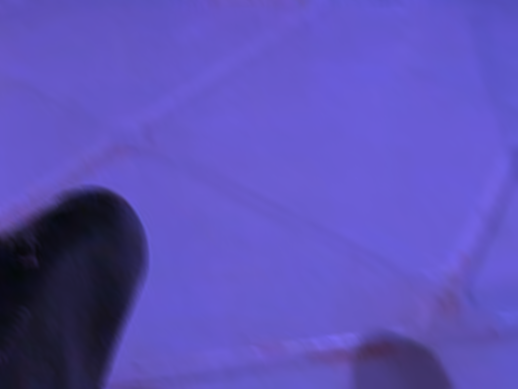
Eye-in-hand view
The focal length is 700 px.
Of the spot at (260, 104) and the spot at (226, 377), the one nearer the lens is the spot at (226, 377).
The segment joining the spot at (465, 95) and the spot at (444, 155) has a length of 4.9 centimeters.
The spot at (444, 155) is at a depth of 21.5 centimeters.
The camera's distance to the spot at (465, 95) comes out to 25.3 centimeters.
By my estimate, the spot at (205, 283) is 16.1 centimeters from the camera.
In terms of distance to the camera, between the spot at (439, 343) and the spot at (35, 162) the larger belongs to the spot at (35, 162).
